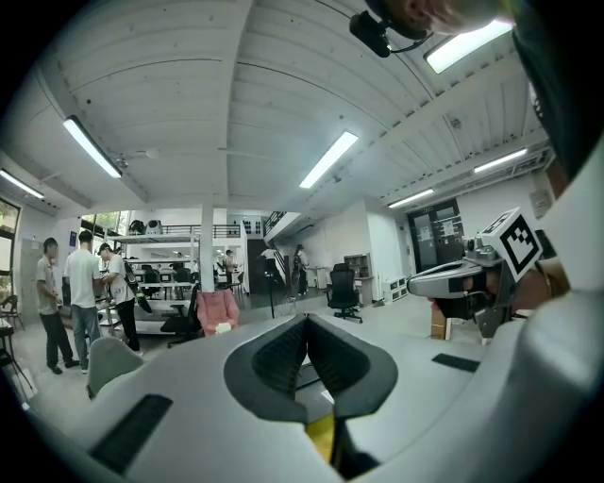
Operator: What depth does the camera see the surface at [284, 306] at? Give it in m.
Robot: 3.17 metres.
Operator: What depth does the camera see the surface at [419, 182] at? Give it in m.
Robot: 2.82 metres.
Operator: What depth does the camera see the surface at [395, 183] at? Give it in m.
Robot: 2.97 metres.
Operator: What depth does the camera see the surface at [368, 148] at? Give it in m.
Robot: 1.88 metres.
